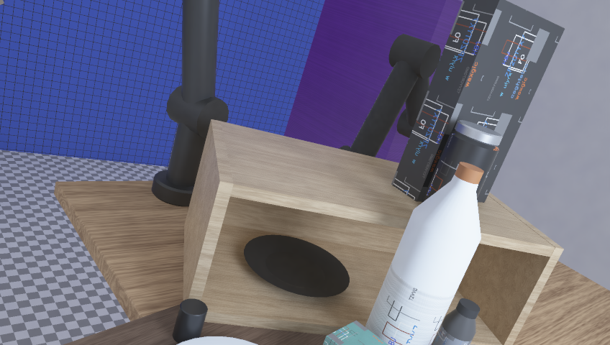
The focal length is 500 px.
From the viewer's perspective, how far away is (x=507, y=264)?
0.842m

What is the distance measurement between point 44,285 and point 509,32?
1.993 m

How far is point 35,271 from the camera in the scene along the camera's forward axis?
208.0cm

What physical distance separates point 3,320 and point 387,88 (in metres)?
1.619

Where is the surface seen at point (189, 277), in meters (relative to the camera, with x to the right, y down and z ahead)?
(-0.159, 0.144, 0.685)

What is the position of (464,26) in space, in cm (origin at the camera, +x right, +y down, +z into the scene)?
(22.6, -20.7, 70.4)

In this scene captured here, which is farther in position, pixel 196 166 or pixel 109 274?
pixel 196 166

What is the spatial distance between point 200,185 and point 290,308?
0.239 m

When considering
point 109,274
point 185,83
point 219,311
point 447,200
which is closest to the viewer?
point 447,200

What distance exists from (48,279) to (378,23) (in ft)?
5.447

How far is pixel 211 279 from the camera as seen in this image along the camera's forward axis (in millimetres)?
737

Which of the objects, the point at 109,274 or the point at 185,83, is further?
the point at 185,83

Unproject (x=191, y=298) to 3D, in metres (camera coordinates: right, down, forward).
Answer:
(-0.144, 0.161, 0.632)

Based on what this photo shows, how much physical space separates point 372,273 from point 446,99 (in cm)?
35.7

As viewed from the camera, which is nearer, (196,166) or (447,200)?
(447,200)

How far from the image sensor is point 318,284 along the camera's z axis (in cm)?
80.8

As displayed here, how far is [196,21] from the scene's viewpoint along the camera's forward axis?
0.832m

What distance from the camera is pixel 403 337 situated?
2.054ft

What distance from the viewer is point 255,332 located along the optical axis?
68.3 cm

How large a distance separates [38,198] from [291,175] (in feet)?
7.801

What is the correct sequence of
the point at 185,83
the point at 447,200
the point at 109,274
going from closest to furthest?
1. the point at 447,200
2. the point at 109,274
3. the point at 185,83

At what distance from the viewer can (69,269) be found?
2.160m

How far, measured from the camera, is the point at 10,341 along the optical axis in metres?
1.709
